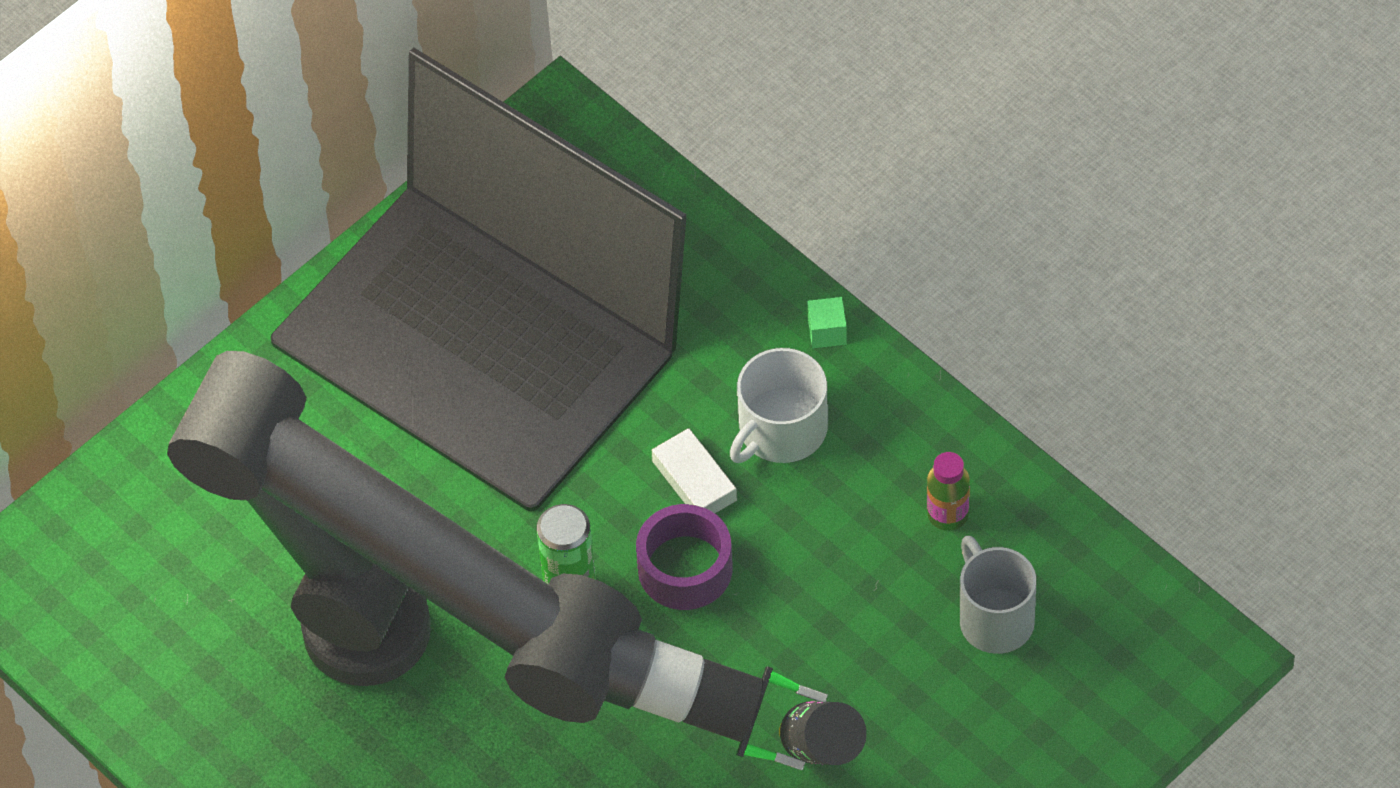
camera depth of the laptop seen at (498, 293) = 551 cm
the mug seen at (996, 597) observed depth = 531 cm
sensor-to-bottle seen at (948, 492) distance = 530 cm
